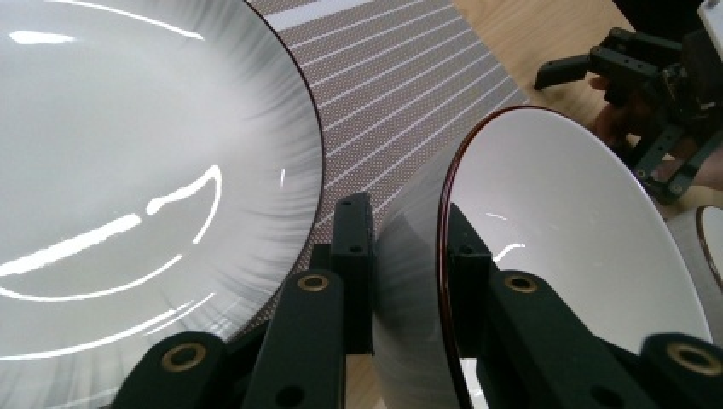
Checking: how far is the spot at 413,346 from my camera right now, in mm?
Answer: about 76 millimetres
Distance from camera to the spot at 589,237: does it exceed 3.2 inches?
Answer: yes
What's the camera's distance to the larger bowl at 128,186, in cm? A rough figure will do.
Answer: about 14 centimetres
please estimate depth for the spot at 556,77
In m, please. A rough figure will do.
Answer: about 0.31 metres
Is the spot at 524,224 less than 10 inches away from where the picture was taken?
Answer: yes
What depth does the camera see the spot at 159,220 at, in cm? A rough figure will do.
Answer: about 14 centimetres
